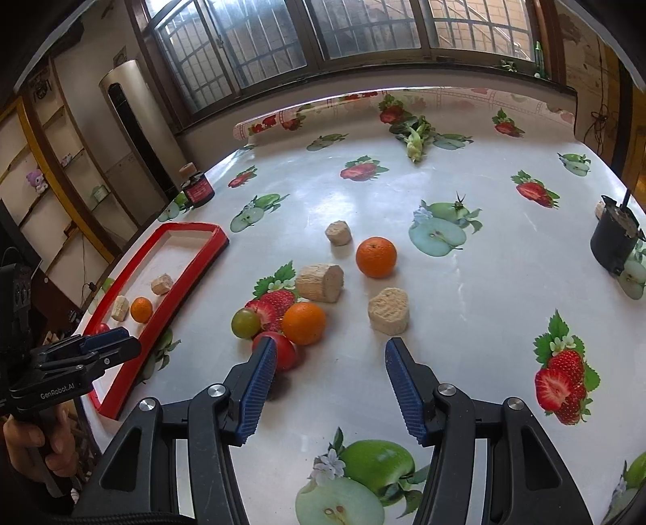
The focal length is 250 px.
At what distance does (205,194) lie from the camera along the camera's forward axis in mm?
447

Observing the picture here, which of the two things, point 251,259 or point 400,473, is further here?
point 251,259

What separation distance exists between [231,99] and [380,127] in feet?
5.12

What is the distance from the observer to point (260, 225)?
0.33 m

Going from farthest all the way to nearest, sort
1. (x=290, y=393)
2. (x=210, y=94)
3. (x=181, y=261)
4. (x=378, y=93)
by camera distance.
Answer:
(x=210, y=94) → (x=378, y=93) → (x=181, y=261) → (x=290, y=393)

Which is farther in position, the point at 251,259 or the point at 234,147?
the point at 234,147

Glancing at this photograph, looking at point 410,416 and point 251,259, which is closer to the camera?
point 410,416

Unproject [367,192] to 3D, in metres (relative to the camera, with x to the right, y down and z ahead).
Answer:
(0.050, -0.112, 0.311)

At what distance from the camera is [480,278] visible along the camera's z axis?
7.50 inches

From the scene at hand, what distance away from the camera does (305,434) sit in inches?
5.91

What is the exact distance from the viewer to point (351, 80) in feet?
3.22

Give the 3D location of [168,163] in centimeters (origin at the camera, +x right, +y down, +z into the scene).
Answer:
(-128.1, -91.1, 151.2)

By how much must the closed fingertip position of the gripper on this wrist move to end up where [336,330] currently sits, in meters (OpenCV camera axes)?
(0.005, 0.006, 0.069)

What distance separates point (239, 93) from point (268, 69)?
0.27m

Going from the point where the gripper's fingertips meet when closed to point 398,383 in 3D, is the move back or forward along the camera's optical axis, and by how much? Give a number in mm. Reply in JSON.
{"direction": "back", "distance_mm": 33}

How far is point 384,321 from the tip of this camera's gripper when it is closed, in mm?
51

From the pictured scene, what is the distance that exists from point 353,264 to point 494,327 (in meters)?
0.14

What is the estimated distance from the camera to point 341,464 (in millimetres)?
131

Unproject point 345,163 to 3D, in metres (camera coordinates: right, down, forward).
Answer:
(0.027, -0.191, 0.385)

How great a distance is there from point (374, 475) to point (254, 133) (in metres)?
0.68

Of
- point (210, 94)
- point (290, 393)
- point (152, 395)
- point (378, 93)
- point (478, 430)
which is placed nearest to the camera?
point (478, 430)

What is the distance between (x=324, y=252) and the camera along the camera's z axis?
26.0 centimetres

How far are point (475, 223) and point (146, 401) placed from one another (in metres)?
0.30

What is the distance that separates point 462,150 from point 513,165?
9.2 cm

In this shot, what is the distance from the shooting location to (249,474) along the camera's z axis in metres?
0.14

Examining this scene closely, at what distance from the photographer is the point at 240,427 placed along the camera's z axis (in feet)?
0.21

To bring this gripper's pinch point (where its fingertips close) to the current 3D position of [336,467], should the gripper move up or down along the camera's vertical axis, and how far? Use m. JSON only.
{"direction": "down", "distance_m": 0.089}
